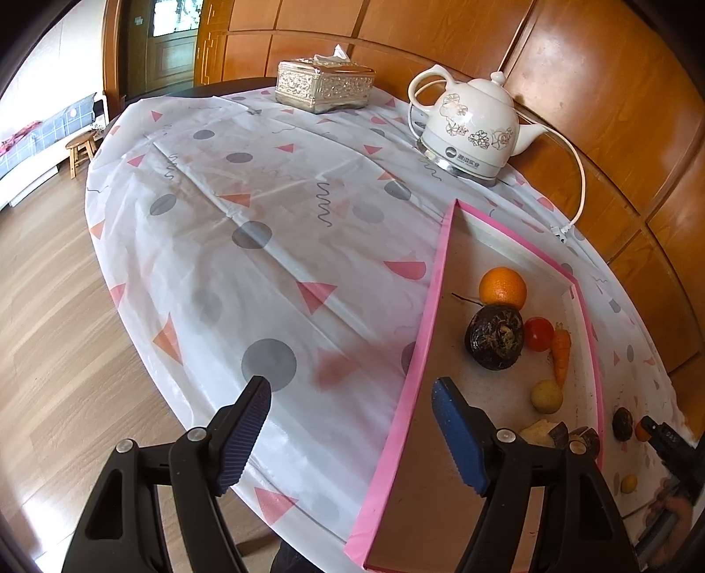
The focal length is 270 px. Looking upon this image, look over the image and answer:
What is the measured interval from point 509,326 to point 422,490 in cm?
11.3

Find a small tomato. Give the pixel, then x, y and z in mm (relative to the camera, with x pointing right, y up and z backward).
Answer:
[539,334], at (149, -22, -176)

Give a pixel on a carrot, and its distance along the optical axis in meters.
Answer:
(561, 355), 0.182 meters

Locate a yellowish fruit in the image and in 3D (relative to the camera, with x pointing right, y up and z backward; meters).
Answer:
(547, 396), at (0.140, -0.063, -0.148)

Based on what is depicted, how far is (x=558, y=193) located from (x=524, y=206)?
0.100 m

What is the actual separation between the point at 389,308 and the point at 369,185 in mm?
153

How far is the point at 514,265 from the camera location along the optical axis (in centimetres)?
25.2

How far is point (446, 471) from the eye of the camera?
0.124 metres

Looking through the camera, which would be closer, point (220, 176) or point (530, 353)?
point (530, 353)

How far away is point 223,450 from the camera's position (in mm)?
65

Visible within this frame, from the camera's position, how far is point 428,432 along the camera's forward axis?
5.32 inches

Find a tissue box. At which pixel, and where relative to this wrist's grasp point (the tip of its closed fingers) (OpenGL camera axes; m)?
(325,86), offset (-0.042, 0.407, -0.215)

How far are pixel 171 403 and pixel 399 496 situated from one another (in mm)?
144

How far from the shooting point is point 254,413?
0.092 meters

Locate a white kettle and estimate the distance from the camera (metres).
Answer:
(474, 132), 0.295 metres

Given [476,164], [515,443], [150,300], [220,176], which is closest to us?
[515,443]

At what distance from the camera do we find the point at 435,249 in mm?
232

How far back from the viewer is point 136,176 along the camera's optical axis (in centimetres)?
19.8

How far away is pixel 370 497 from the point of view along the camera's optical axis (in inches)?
3.99

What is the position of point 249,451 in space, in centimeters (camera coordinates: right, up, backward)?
(-3.6, -5.1, -8.2)

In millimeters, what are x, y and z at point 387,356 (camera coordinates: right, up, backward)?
(22, -29, -158)

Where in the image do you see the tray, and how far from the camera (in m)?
(425, 335), 0.143 m

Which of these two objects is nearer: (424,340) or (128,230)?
(424,340)
